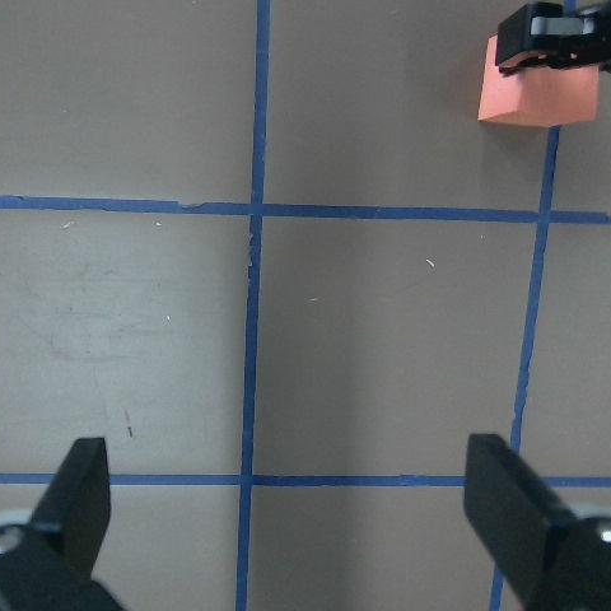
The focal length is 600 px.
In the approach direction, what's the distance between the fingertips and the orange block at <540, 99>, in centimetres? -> 29.3 cm.
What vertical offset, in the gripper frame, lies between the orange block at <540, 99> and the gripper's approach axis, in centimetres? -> Up by 12.5 cm.
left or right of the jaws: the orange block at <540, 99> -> Right.
